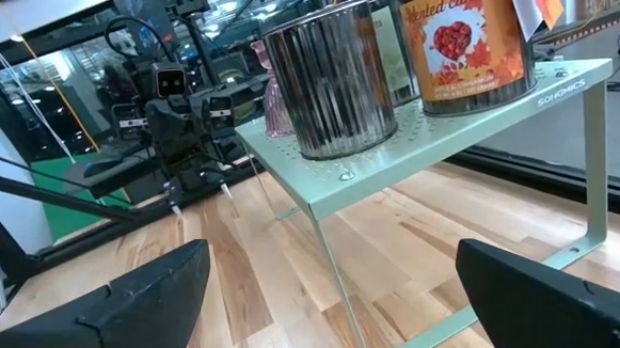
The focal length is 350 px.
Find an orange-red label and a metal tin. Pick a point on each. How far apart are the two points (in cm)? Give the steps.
Orange-red label: at (463, 31), depth ≈ 20.6 cm
Metal tin: at (323, 51), depth ≈ 21.1 cm
Difference in the image plane ≈ 8.4 cm
Depth difference = 21.1 - 20.6 = 0.5 cm
Distance = √(difference in the image plane² + depth difference²) = √(8.4² + 0.5²) = 8.4 cm
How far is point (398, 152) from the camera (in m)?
0.213
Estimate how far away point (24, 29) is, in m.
3.012
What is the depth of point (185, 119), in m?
0.547
